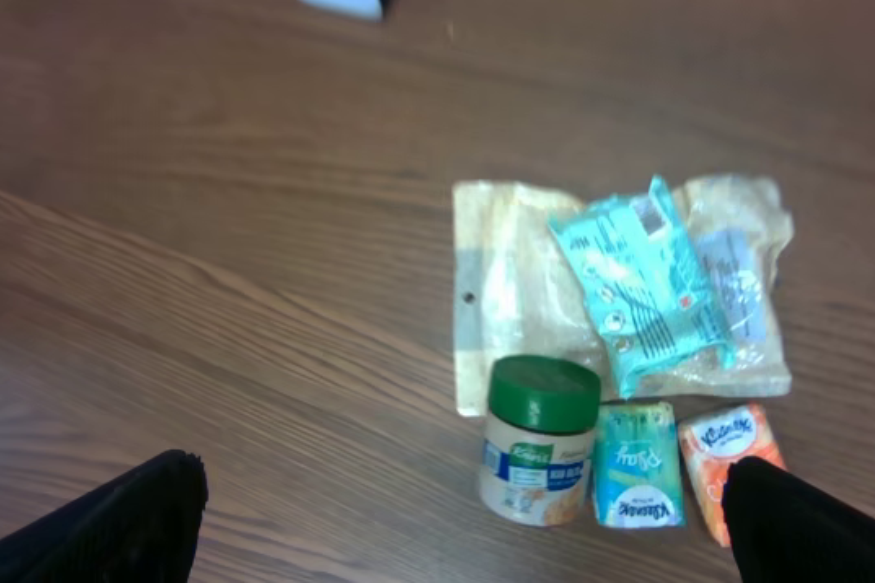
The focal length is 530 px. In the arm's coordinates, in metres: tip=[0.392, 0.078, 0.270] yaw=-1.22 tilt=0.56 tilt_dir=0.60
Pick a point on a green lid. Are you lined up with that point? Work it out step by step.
Green lid: at (546, 390)
Where the gripper would land: (531, 391)
Error right in the image ~ 0.008 m
Error up in the image ~ 0.001 m
Image right, in the arm's axes = (cos(yaw), sin(yaw)) = (cos(-1.22), sin(-1.22)) = (0.344, -0.939)
Image up, in the arm's axes = (-sin(yaw), cos(yaw)) = (0.939, 0.344)
Move = error right * image right + error up * image up = 0.008 * (0.344, -0.939) + 0.001 * (0.939, 0.344) = (0.004, -0.007) m
Target = tip + move = (0.392, 0.078) + (0.004, -0.007) = (0.396, 0.071) m
Length of the move = sqrt(0.004**2 + (-0.007)**2) = 0.008 m
Lined up (within 0.02 m)? 0.008 < 0.02, so yes
